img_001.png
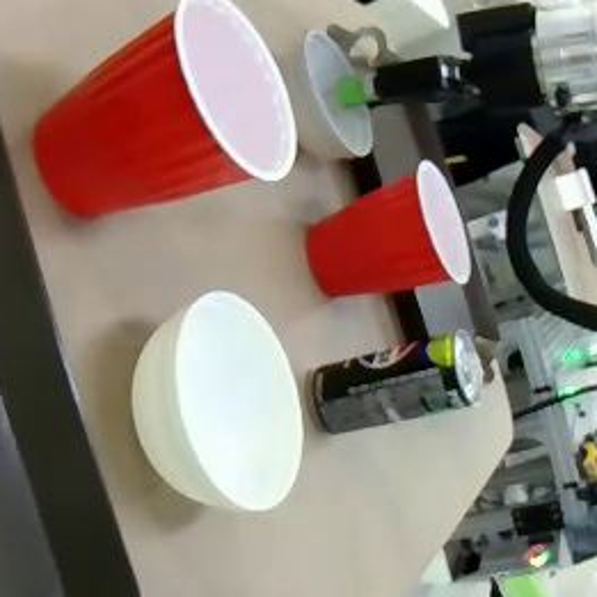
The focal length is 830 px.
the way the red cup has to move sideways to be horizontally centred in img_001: right.
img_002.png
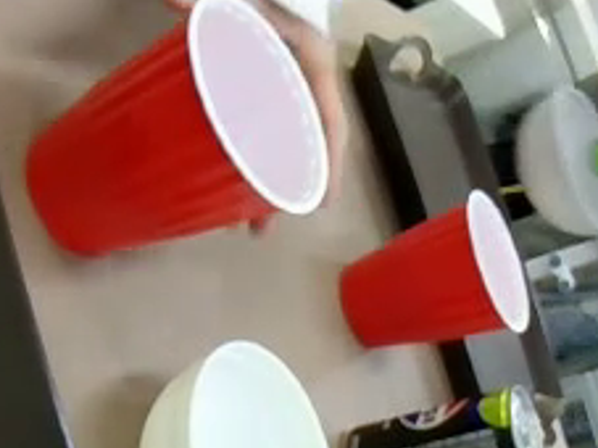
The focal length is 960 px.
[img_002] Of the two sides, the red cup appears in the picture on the left.
